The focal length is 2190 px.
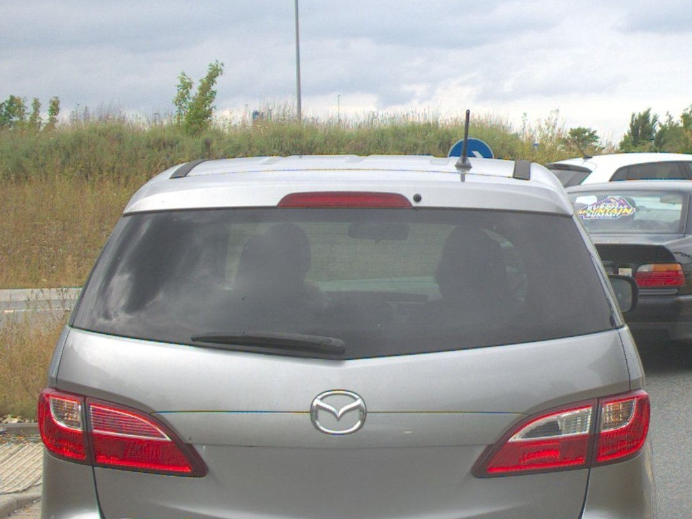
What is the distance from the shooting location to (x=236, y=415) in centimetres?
566

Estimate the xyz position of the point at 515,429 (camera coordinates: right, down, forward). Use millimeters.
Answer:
(438, 434, 5631)

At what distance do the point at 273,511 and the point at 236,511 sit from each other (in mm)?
95

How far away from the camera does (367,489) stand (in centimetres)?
570

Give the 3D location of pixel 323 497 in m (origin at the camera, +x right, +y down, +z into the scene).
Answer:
(-0.06, 0.62, 5.79)

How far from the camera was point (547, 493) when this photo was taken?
5652 mm

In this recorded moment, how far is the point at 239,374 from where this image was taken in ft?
18.5

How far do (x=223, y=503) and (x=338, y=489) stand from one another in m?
0.32

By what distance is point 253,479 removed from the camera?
569 cm

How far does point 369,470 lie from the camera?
565cm

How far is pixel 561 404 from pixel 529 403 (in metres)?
0.08

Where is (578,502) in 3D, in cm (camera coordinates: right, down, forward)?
(60, 62, 565)

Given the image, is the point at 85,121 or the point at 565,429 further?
the point at 85,121

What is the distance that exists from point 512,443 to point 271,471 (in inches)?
24.8

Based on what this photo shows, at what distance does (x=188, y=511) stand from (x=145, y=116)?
33.8 m

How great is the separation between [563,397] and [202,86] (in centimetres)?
3014

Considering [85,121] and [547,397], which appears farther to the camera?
[85,121]

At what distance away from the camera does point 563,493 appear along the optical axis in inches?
222

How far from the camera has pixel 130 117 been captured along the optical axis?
38.7m

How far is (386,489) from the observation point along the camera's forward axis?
5797 millimetres
